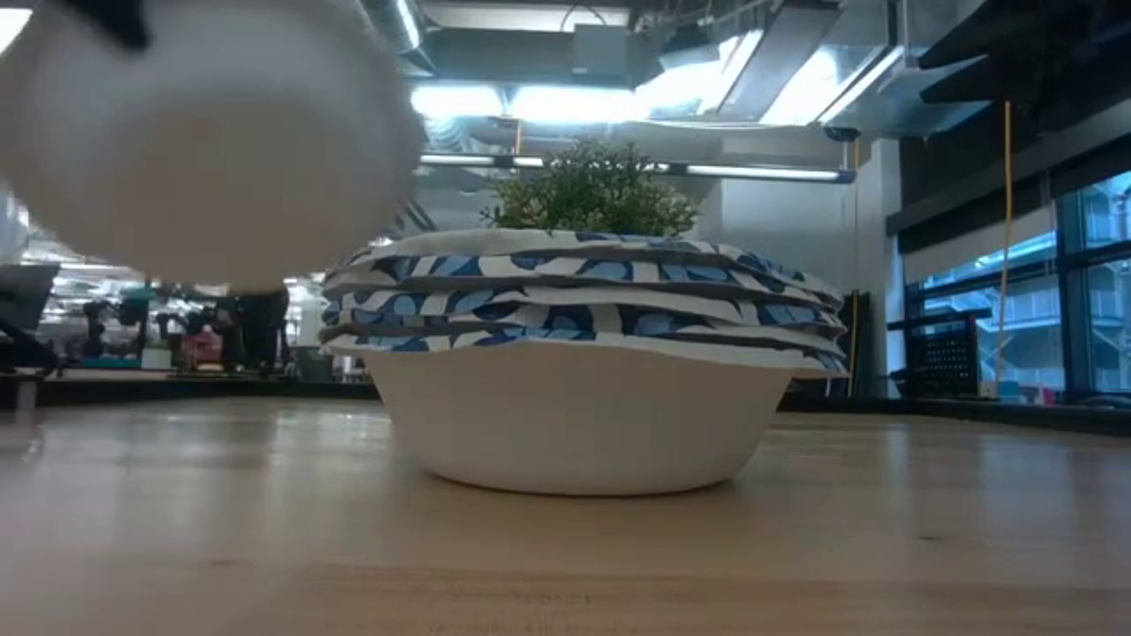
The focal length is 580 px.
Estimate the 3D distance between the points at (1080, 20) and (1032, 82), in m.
0.046
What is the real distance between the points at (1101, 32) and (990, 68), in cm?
6.7
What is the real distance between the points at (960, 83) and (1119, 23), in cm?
9.4
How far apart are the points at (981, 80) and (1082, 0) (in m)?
0.073
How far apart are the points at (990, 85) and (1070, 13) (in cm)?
6.1
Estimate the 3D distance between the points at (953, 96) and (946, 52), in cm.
4.4
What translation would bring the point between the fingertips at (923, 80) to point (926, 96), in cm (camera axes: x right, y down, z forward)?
1.0, 0.8, 1.2
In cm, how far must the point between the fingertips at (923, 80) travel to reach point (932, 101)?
2.1
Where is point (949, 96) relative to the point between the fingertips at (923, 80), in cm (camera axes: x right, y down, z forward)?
2.2, 1.2, 0.2
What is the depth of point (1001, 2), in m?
0.417
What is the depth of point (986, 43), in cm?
41.4
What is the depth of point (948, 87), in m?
0.466
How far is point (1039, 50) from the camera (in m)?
0.441
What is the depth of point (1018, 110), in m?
0.498
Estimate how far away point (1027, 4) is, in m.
0.398
